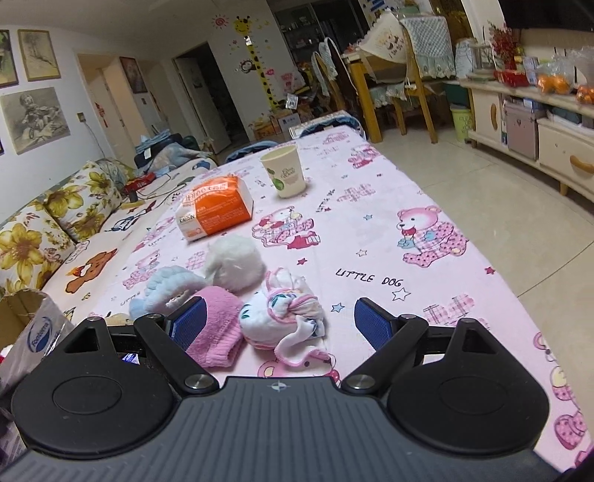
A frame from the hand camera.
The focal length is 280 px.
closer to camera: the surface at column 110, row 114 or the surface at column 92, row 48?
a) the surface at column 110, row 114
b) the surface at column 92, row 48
b
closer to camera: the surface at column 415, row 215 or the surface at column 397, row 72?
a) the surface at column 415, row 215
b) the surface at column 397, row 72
a
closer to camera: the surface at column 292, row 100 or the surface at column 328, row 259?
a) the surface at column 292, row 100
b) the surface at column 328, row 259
b
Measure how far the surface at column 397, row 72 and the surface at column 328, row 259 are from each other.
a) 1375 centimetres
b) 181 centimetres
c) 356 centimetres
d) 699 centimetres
b
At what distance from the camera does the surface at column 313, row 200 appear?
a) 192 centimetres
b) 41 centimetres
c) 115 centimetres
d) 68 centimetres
b
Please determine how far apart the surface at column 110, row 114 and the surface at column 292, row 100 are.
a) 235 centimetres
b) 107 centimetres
a
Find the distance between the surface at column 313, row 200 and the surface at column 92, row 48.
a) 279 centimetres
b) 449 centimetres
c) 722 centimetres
a
